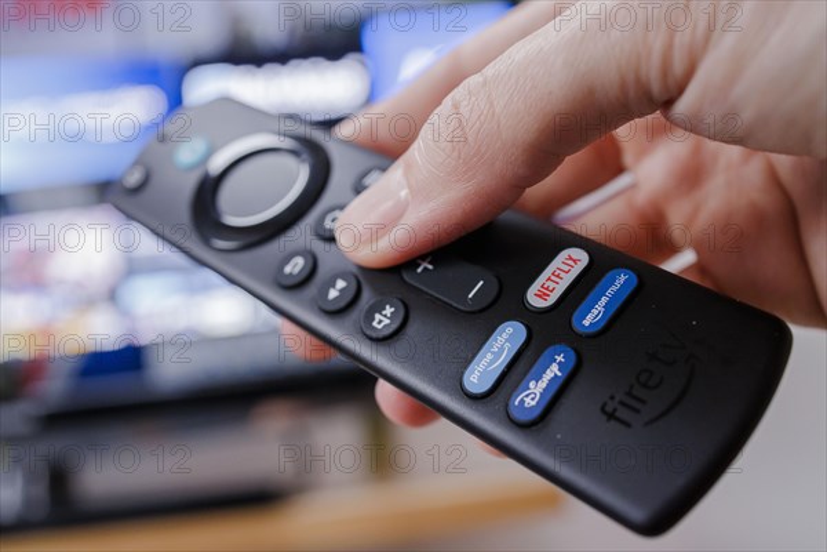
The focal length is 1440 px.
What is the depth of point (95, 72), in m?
0.36
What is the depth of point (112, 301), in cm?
37.5
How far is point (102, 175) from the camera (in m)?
0.37
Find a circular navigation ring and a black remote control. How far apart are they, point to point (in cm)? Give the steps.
Circular navigation ring: pixel (258, 188), depth ≈ 28.3 cm
Black remote control: pixel (476, 315), depth ≈ 24.4 cm
Difference across the image ≈ 4.7 cm
Depth difference = 28.3 - 24.4 = 3.9 cm
Total distance = √(difference across the image² + depth difference²) = √(4.7² + 3.9²) = 6.1 cm
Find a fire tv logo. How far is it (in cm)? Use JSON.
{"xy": [654, 385], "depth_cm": 22.6}
